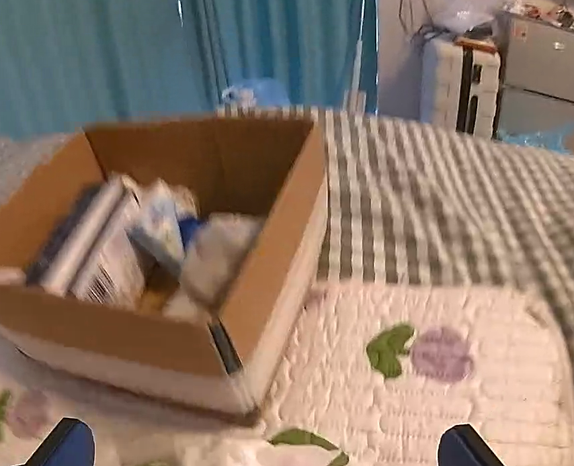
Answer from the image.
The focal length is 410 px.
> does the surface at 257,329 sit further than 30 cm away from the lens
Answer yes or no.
no
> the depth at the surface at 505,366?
around 24.1 cm
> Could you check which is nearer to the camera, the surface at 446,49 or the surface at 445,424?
the surface at 445,424
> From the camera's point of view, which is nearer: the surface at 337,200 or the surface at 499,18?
the surface at 337,200
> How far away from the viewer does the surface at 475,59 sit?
around 136.0 cm
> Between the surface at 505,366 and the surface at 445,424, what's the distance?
around 6.2 cm
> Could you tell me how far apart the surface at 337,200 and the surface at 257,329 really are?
around 21.1 cm
